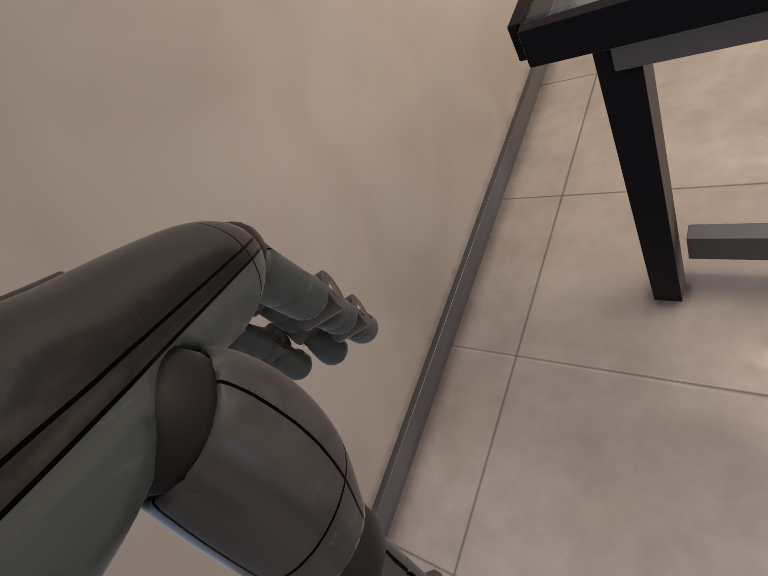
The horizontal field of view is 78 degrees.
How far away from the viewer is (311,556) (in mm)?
94

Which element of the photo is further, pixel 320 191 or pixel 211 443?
pixel 320 191

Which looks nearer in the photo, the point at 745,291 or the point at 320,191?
the point at 320,191

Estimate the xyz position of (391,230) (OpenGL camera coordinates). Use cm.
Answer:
(1.9, 14.3, -117.5)

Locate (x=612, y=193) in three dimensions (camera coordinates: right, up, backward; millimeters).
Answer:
(670, 277, -1384)

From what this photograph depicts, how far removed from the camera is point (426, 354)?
1332 mm

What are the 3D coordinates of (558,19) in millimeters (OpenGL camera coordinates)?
(212, 326, -573)

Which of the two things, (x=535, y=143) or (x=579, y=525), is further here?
(x=535, y=143)

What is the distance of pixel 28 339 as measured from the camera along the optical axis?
0.218 feet

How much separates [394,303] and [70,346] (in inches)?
44.76

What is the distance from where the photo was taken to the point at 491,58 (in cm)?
152.2

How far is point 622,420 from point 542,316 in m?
0.338

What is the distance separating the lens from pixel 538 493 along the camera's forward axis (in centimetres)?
107.3

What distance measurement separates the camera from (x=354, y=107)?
1047 mm

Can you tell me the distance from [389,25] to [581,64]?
972 millimetres

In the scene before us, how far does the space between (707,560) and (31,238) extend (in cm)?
121.6

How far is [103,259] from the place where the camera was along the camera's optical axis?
95 mm

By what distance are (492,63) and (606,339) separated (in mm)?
949

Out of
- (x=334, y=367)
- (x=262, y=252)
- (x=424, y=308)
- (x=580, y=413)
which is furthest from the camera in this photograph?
(x=424, y=308)

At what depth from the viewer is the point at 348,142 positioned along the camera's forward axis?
40.89 inches

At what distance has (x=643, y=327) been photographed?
114.1 centimetres

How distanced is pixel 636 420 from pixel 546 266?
492 millimetres

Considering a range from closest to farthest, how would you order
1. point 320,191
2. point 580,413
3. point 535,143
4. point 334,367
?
point 320,191 → point 334,367 → point 580,413 → point 535,143
